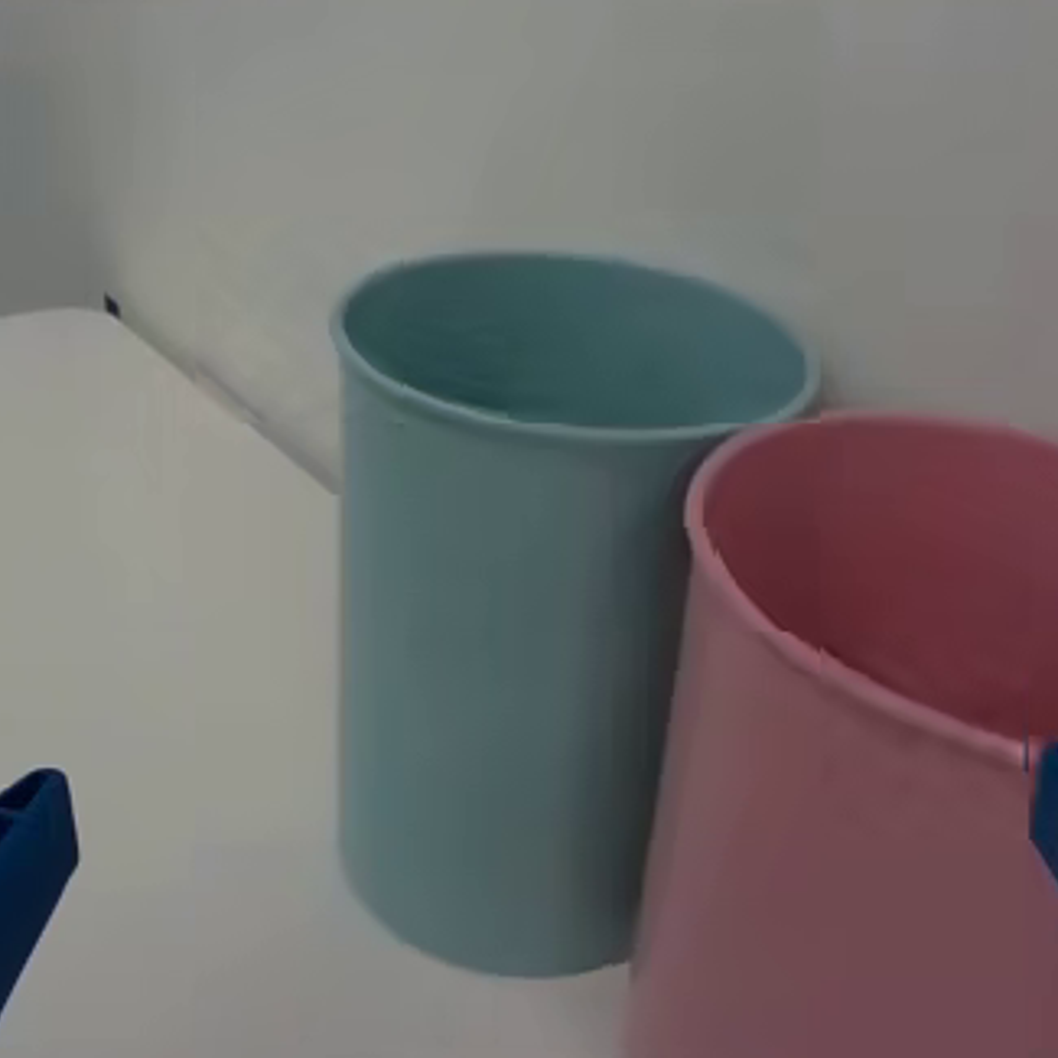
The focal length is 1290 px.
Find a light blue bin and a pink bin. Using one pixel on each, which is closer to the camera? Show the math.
Light blue bin: at (512, 483), depth ≈ 36.8 cm
Pink bin: at (861, 1056), depth ≈ 30.1 cm
Comparison: 30.1 < 36.8
Answer: pink bin
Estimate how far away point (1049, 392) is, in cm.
40.3
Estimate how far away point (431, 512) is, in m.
0.385
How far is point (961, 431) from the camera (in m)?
0.389
